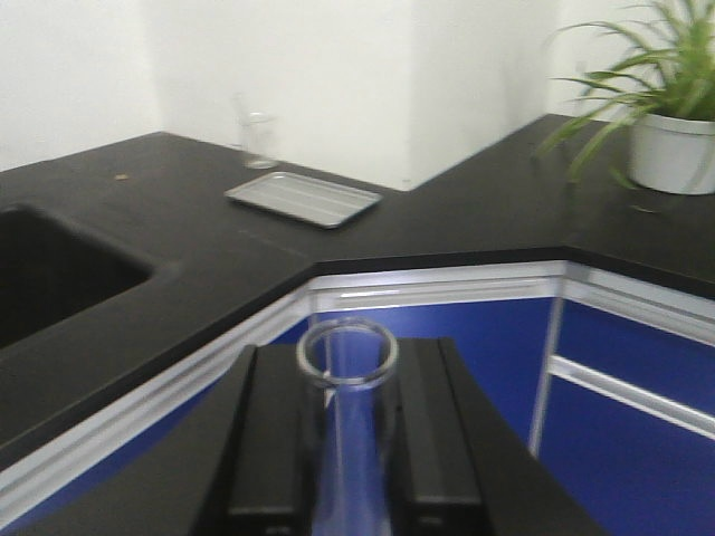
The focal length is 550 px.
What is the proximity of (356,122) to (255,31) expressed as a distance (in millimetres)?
270

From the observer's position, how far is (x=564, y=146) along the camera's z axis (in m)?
1.196

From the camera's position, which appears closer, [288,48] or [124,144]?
[288,48]

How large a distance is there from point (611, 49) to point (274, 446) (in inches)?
58.42

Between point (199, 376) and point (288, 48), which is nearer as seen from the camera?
point (199, 376)

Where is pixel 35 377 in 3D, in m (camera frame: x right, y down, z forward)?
(-0.306, 0.129, 0.538)

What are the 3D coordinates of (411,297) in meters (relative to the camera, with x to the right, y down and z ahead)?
(0.096, 0.079, 0.837)

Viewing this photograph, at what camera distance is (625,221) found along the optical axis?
2.824ft

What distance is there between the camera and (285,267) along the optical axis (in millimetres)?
745

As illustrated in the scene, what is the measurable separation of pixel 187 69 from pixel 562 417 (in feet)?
3.346

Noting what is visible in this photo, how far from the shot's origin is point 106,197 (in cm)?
97.3

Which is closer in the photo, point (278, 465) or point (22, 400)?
point (278, 465)

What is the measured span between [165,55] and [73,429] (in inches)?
36.81

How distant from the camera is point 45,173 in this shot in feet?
3.547

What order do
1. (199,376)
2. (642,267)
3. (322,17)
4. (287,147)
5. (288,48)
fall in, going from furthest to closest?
(287,147), (288,48), (322,17), (642,267), (199,376)

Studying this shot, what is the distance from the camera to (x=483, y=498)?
7.4cm

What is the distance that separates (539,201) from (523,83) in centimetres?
46.7

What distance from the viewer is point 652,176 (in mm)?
969

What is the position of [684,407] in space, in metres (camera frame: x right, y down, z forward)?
(0.491, 0.236, 0.812)

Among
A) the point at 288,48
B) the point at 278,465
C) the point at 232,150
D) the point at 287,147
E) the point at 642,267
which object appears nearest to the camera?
the point at 278,465

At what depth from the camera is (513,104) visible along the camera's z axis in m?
1.271

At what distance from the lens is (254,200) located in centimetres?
94.6

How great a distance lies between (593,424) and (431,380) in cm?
94.7
